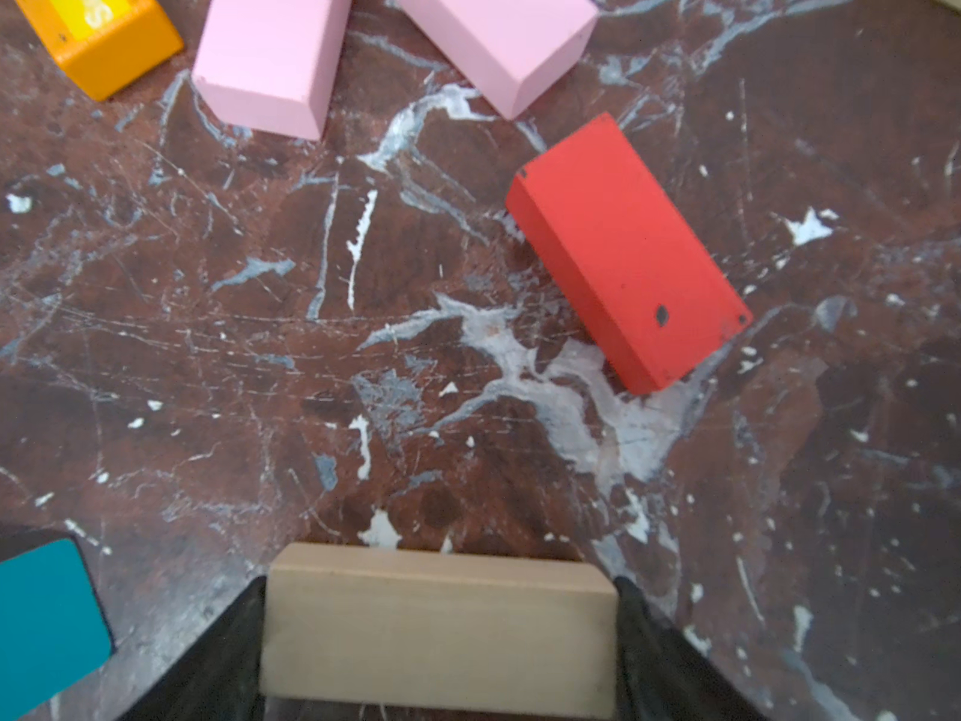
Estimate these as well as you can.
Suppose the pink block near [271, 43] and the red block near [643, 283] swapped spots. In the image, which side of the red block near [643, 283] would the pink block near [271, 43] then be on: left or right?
Right

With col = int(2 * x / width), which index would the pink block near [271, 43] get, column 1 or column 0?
Column 0

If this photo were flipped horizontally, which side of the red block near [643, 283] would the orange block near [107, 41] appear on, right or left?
Right

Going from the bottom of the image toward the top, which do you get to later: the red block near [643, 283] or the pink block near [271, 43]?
The pink block

